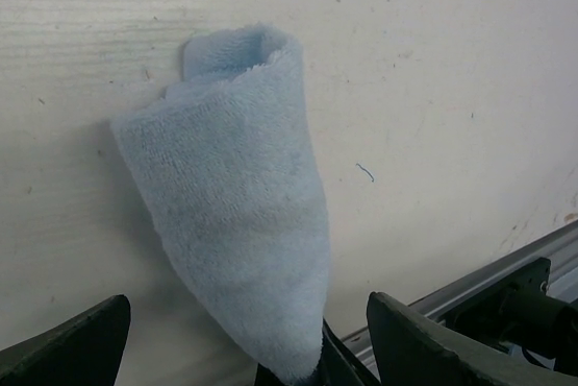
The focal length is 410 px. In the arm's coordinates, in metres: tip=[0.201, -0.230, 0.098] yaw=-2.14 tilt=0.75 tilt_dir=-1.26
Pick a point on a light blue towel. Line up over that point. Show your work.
Light blue towel: pixel (217, 154)
Where the gripper would land: (200, 260)
Error right in the image ≈ 0.004 m
Error up in the image ≈ 0.049 m
Image right, in the arm's axes = (cos(yaw), sin(yaw)) = (cos(-2.14), sin(-2.14)) = (-0.539, -0.842)
Image up, in the arm's axes = (-sin(yaw), cos(yaw)) = (0.842, -0.539)
Move = error right · image right + error up · image up = 0.004 · (-0.539, -0.842) + 0.049 · (0.842, -0.539) = (0.039, -0.030) m
Target = tip + move = (0.201, -0.230) + (0.039, -0.030) = (0.240, -0.260) m
Length of the move = √(0.039² + (-0.030)²) = 0.049 m
Lined up already (within 0.02 m)? 0.049 ≥ 0.02, so no
